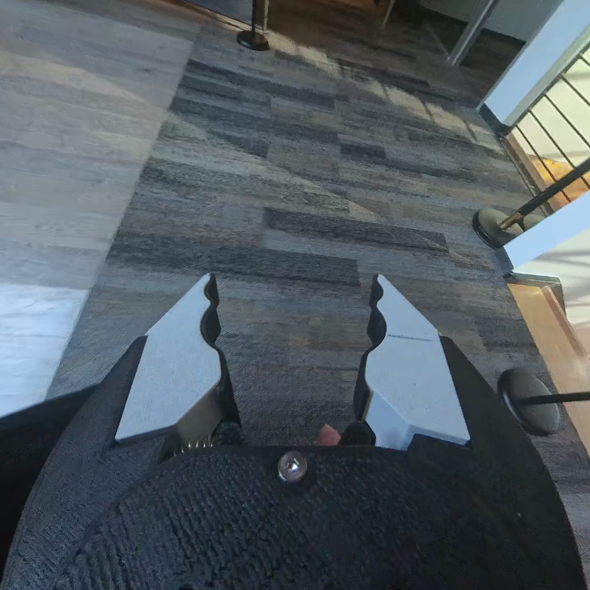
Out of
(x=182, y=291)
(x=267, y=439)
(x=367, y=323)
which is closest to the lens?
(x=267, y=439)

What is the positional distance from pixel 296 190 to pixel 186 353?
134.9cm

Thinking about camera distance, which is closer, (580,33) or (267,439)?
(267,439)

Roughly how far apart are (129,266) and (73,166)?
582 mm

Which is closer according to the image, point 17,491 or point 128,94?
point 17,491

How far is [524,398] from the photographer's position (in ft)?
3.241

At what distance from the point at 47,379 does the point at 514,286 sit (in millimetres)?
2006

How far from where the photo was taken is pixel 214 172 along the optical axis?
1240mm

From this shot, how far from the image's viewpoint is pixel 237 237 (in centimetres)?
108.7

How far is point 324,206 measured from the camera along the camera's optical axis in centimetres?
129.9

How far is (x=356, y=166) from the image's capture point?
4.970 feet

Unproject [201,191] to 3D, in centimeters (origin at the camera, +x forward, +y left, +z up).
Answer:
(116.1, 43.9, 48.3)

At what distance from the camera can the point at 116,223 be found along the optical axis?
98.5cm

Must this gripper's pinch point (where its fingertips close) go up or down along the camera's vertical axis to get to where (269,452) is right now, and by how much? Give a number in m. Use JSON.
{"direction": "down", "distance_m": 0.047}

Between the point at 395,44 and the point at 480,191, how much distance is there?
2.234 meters

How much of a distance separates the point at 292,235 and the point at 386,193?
704 mm

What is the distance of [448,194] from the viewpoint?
62.48 inches

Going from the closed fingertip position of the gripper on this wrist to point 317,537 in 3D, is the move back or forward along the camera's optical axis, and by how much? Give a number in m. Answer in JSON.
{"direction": "back", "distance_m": 0.112}

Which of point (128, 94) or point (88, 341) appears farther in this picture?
point (128, 94)

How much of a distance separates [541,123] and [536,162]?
0.307 metres

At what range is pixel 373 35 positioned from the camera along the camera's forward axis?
2656 mm

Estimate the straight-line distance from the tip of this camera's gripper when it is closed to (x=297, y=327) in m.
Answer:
0.815

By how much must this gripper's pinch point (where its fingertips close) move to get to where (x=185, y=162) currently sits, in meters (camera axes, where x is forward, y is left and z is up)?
(1.071, 0.540, 0.641)

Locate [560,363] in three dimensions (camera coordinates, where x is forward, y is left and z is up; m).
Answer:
(1.153, -1.237, -0.317)

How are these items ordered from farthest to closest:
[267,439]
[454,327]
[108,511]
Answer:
[454,327], [267,439], [108,511]

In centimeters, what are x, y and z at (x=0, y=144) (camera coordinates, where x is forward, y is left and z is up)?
(103.8, 123.3, 62.9)

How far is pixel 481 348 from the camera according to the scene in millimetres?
1095
